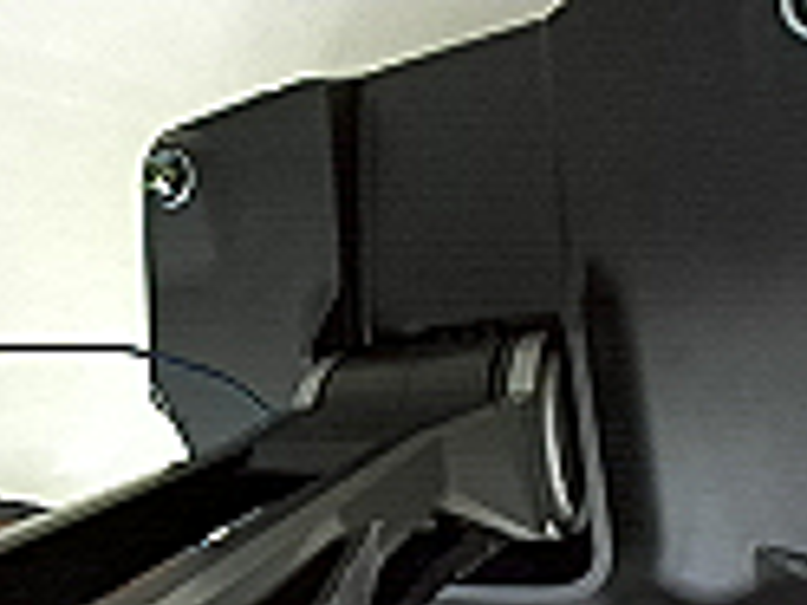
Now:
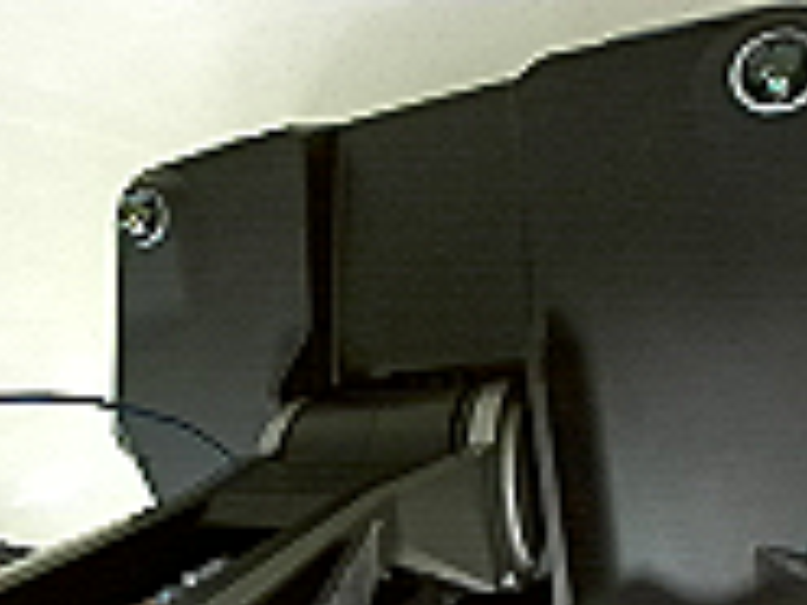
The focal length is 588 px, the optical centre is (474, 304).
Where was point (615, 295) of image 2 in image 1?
[655, 241]
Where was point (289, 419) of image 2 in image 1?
[326, 372]
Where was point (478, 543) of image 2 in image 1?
[519, 491]
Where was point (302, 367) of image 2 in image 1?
[335, 323]
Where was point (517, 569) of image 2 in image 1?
[557, 518]
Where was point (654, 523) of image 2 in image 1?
[698, 472]
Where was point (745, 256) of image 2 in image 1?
[794, 196]
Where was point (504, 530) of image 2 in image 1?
[544, 478]
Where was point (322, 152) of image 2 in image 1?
[345, 106]
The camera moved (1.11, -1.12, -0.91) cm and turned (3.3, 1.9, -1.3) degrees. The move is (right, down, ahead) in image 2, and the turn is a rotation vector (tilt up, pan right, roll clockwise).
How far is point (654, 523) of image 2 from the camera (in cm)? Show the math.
Match in image 1: (698, 472)
Lens distortion: small
Corrected for the turn = (698, 472) rotated by (-3.3, -1.9, 1.3) degrees = (676, 512)
Disparity in x = 676 - 654 = 22 px
Pixels from centre = 676 - 474 = 202 px
Depth = (focal length × move right - pixels from centre × move ahead) / disparity = (588 × 1.11 - 202 × (-0.91)) / 22 = (652.68 - (-183.82)) / 22 = 836.5 / 22 = 38.0 cm
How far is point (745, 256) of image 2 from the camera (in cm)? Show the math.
Match in image 1: (794, 196)
Lens distortion: small
Corrected for the turn = (794, 196) rotated by (-3.3, -1.9, 1.3) degrees = (769, 239)
Disparity in x = 769 - 745 = 24 px
Pixels from centre = 769 - 474 = 295 px
Depth = (focal length × move right - pixels from centre × move ahead) / disparity = (588 × 1.11 - 295 × (-0.91)) / 24 = (652.68 - (-268.45)) / 24 = 921.13 / 24 = 38.4 cm
